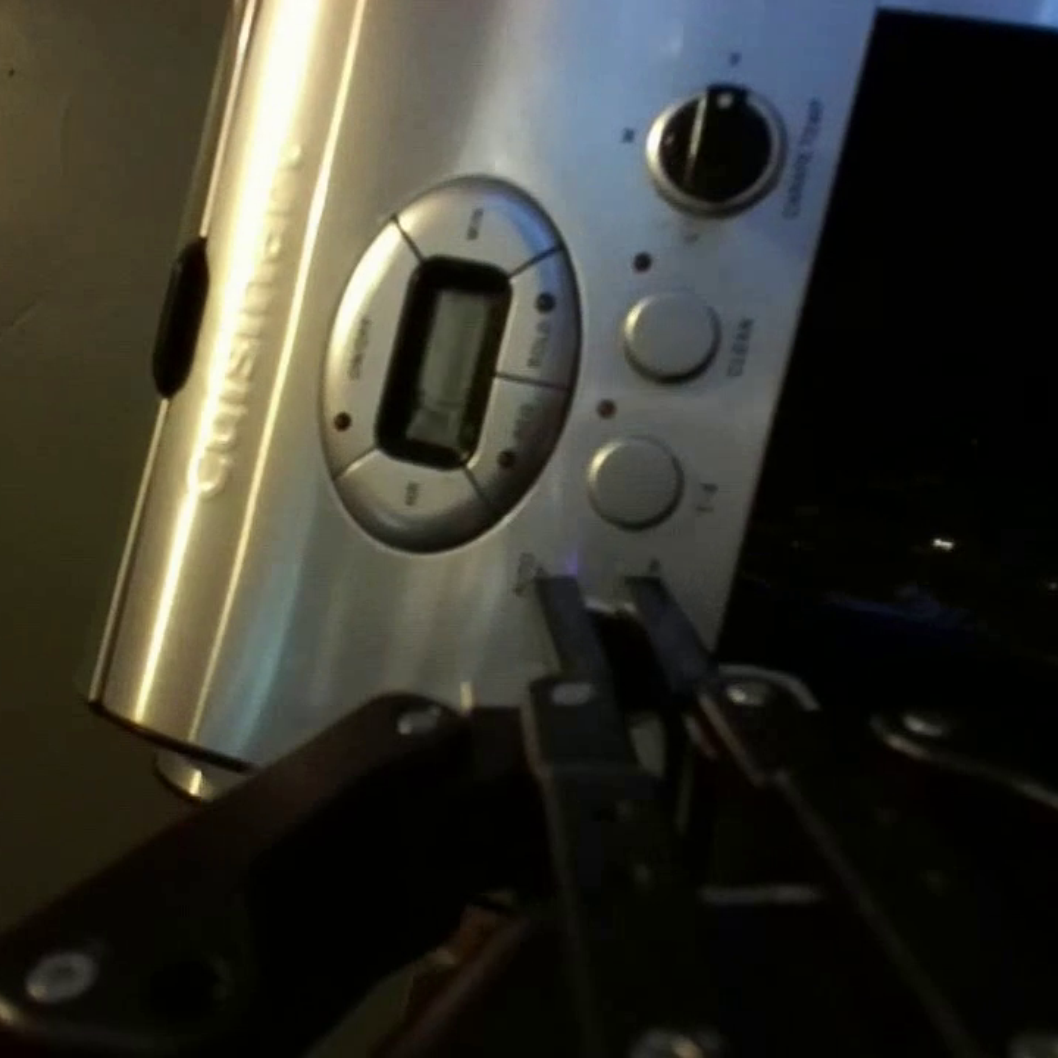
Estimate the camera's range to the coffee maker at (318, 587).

184 mm

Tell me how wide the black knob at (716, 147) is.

20 mm

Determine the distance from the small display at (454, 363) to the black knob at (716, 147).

53 mm

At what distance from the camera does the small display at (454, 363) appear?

182 mm

